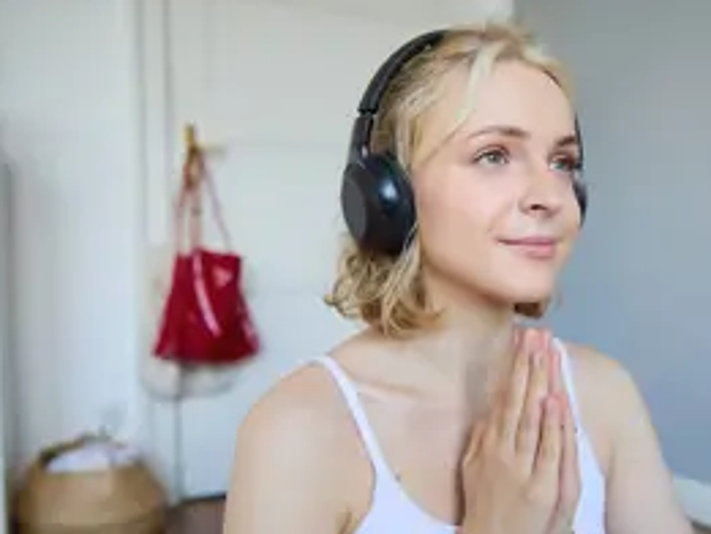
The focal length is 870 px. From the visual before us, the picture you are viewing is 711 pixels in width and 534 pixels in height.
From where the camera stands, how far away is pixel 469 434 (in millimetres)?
672

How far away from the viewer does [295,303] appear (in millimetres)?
2670

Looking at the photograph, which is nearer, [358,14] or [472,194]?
[472,194]

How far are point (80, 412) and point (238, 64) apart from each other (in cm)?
107

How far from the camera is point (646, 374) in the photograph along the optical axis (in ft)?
7.34

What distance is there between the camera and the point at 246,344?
2.46 meters

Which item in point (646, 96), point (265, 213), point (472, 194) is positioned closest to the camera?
point (472, 194)

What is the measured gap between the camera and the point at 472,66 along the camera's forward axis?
2.11 ft

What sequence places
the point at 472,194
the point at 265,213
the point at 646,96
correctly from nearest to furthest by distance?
the point at 472,194, the point at 646,96, the point at 265,213

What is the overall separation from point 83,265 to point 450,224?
1.96 meters

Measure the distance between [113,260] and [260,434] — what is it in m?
1.95

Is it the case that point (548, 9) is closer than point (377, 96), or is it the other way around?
point (377, 96)

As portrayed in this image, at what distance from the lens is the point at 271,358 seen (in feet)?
8.65

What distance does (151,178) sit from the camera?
8.06 ft

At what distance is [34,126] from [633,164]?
1565 mm

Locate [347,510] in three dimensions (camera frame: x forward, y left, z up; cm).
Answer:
(61, 0, -17)

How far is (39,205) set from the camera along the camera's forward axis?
2.36 metres

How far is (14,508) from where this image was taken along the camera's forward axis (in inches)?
85.6

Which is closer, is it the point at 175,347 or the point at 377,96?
the point at 377,96

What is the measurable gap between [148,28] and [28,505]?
4.13 ft

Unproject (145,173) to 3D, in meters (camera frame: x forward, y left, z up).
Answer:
(2.45, 0.57, 0.26)

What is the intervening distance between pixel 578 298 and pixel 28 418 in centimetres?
153

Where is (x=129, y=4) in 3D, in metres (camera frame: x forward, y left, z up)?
(2.41, 0.60, 0.70)
